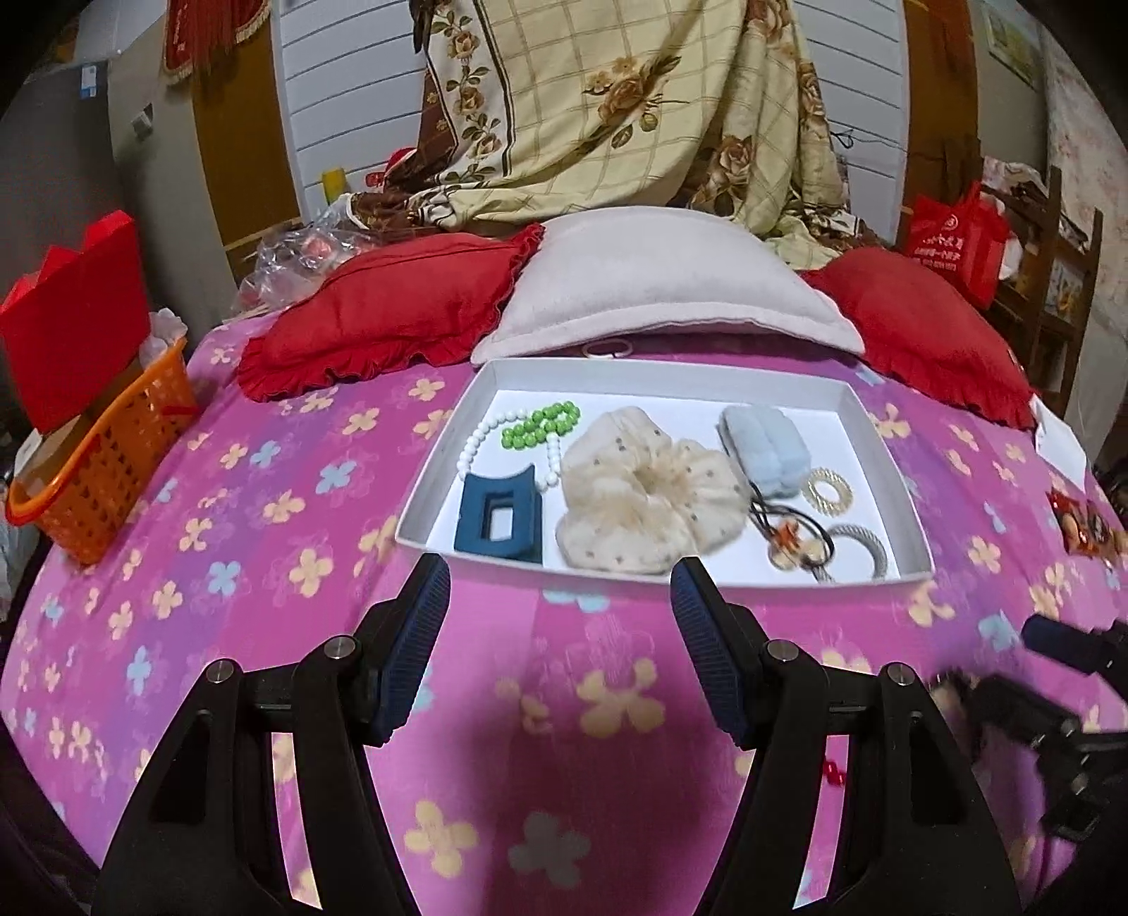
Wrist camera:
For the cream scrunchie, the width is 12.0 centimetres.
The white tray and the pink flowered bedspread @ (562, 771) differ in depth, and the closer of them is the pink flowered bedspread.
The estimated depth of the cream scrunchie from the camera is 25.7 centimetres.
